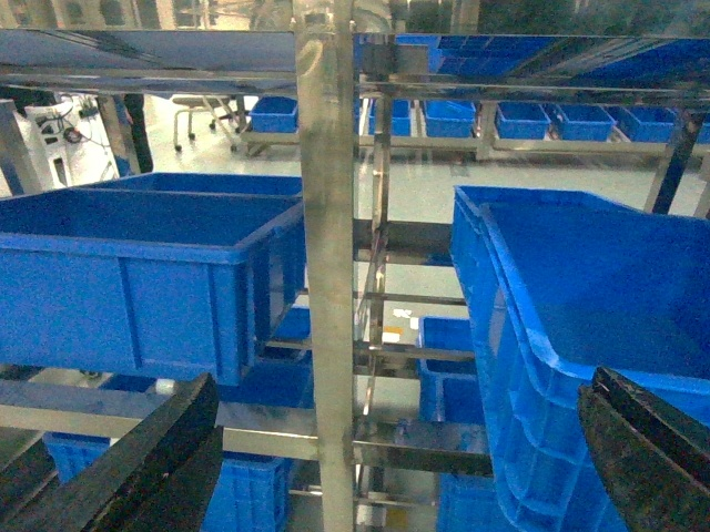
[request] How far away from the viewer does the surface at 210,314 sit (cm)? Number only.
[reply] 48.3
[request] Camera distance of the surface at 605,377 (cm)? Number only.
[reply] 9.4
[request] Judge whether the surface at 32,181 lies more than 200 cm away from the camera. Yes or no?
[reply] no
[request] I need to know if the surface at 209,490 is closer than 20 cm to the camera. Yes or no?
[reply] yes
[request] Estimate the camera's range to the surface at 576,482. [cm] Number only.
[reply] 32.2
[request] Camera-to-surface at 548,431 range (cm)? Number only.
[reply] 31.3
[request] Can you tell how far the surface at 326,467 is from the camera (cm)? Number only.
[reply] 48.5
